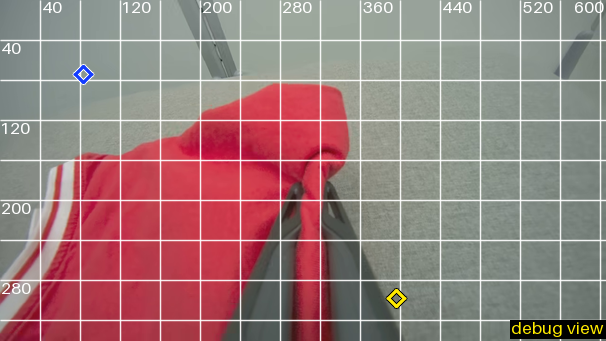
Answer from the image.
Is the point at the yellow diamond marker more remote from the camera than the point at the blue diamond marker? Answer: No
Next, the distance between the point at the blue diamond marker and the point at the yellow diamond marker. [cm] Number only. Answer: 87.9
